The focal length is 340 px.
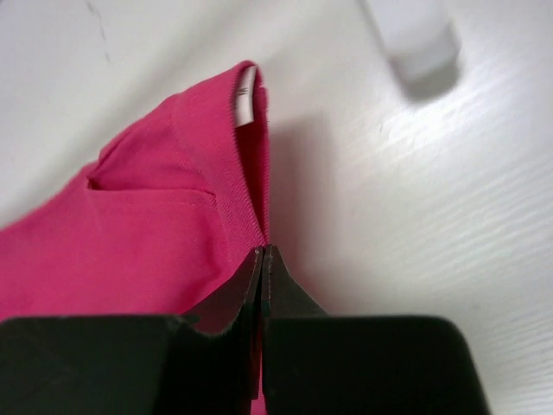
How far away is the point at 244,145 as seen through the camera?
0.168 m

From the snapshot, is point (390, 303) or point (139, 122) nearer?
point (390, 303)

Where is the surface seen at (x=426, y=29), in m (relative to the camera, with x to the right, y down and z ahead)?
(0.072, -0.088, 0.165)

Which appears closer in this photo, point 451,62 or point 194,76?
point 451,62

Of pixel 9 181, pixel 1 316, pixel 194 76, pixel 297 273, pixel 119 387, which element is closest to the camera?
pixel 119 387

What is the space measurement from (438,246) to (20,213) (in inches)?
15.44

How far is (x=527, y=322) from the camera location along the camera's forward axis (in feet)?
0.522

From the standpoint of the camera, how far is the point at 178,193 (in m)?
0.222

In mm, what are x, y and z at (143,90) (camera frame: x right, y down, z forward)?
(-108, -95, 270)

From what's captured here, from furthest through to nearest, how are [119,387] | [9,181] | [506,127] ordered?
[9,181]
[506,127]
[119,387]

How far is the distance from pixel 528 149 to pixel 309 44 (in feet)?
0.429

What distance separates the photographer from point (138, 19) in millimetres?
272

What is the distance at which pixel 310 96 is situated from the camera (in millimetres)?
206

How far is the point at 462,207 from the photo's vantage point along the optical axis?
0.171m

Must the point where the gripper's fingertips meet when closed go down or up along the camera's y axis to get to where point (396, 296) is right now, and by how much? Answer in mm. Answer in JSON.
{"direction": "down", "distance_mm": 28}

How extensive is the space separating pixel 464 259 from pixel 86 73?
0.330m

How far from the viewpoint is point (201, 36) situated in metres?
0.243

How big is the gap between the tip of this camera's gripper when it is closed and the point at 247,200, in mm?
28

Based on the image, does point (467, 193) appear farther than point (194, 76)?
No

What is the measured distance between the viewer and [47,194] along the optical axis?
1.078ft

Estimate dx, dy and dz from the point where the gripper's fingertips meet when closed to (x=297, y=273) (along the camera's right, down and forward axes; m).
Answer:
(0.017, 0.020, 0.062)

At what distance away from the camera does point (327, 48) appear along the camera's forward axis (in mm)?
201

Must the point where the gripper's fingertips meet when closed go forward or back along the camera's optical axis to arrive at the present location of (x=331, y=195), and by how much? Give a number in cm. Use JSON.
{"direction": "forward", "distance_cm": 5.2}

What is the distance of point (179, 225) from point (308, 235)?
8.4 centimetres

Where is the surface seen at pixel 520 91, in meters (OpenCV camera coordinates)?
(0.115, -0.056, 0.160)

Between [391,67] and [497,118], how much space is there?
2.33 inches

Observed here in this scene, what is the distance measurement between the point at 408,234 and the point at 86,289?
242 mm
